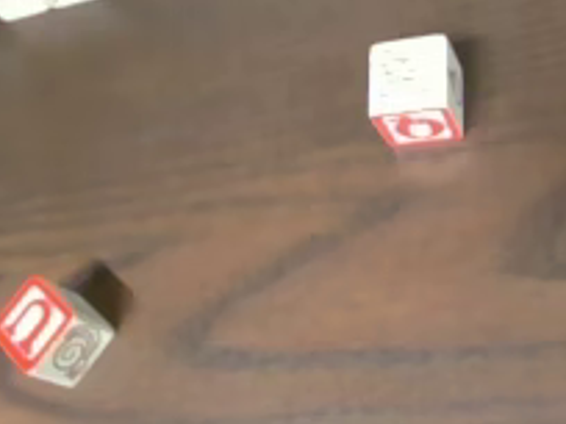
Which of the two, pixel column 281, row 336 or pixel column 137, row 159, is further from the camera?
Pixel column 137, row 159.
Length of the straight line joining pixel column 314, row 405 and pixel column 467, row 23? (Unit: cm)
Approx. 16.3 cm.
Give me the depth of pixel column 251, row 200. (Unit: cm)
Approx. 37.3 cm.
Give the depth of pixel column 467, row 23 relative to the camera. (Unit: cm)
Approx. 36.2 cm.
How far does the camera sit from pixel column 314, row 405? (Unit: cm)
Approx. 33.2 cm.
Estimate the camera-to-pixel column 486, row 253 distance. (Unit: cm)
Approx. 32.6 cm.
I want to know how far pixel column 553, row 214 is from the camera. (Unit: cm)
Approx. 32.2 cm.
